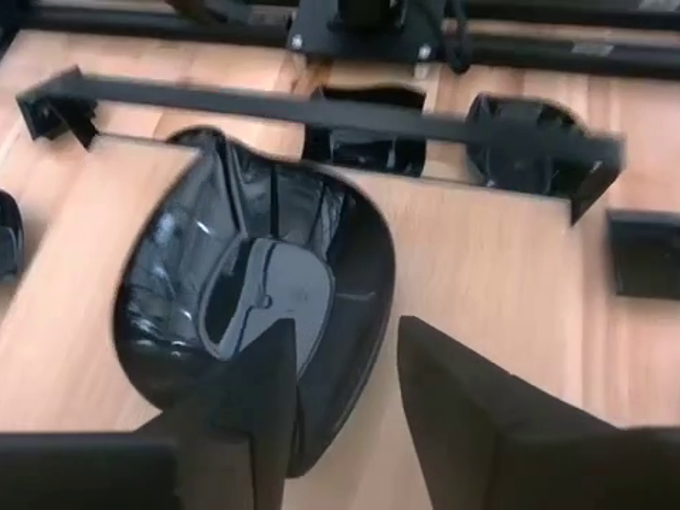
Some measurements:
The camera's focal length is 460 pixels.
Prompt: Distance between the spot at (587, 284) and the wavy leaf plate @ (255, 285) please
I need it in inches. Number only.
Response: 9.9

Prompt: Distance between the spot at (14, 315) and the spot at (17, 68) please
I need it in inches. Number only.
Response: 15.4

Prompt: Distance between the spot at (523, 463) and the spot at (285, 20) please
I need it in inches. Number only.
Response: 16.7

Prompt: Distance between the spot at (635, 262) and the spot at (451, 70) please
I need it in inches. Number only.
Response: 7.7

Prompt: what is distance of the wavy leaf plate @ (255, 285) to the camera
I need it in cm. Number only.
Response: 14.5

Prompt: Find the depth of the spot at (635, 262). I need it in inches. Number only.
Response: 12.0

